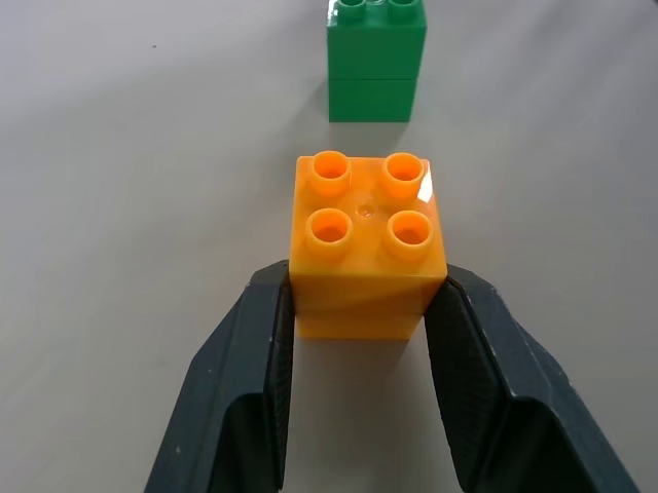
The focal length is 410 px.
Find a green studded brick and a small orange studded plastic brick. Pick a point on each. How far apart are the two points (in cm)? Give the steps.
Green studded brick: at (375, 62), depth ≈ 13.5 cm
Small orange studded plastic brick: at (367, 241), depth ≈ 8.5 cm
Offset in the image plane ≈ 6.2 cm
Depth offset = 13.5 - 8.5 = 5.0 cm
Total distance = √(offset in the image plane² + depth offset²) = √(6.2² + 5.0²) = 8.0 cm
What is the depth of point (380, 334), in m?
0.10
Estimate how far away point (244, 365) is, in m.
0.06
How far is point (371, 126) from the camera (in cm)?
15.3
